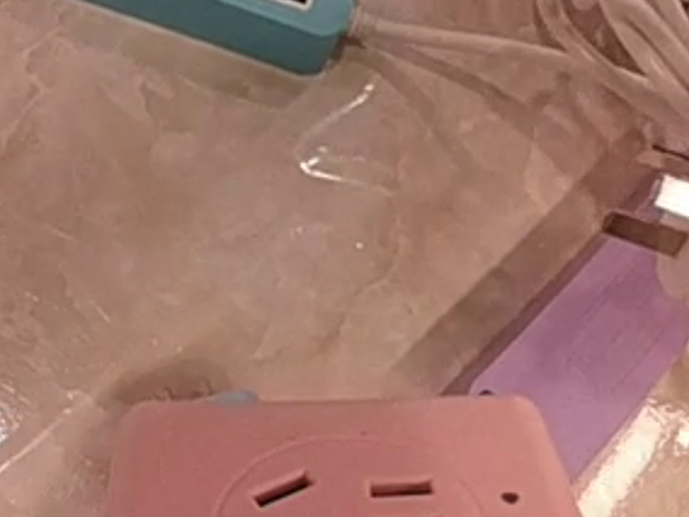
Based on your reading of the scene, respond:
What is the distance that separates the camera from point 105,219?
0.28 meters

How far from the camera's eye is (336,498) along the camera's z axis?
0.10 m

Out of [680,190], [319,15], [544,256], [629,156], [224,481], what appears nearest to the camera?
[224,481]

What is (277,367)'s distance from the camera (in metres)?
0.29

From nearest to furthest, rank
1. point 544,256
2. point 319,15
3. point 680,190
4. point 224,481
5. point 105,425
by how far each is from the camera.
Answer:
point 224,481
point 680,190
point 105,425
point 319,15
point 544,256

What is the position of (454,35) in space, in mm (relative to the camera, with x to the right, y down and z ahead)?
(45, -90, 337)

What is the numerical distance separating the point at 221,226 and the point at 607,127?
17.2 centimetres

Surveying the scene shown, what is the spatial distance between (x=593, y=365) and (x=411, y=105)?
0.12m

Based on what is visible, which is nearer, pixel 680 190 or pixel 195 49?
pixel 680 190

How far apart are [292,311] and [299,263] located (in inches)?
0.69

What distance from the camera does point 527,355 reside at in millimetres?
281

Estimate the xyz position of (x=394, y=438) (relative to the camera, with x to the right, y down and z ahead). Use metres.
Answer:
(0.006, 0.023, 0.109)

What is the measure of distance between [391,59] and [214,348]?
13.3 centimetres

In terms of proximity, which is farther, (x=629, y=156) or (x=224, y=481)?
(x=629, y=156)

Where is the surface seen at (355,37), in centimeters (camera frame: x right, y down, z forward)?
(0.4, -8.7, 32.9)

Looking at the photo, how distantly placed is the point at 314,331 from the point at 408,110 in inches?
3.74

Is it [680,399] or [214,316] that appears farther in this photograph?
[680,399]

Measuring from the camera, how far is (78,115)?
29.1cm

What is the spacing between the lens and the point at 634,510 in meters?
0.31

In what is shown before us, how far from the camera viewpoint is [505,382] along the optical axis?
0.28 m

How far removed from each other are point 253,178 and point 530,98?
123 millimetres

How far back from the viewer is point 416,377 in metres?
0.30

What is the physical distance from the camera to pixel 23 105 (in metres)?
0.29
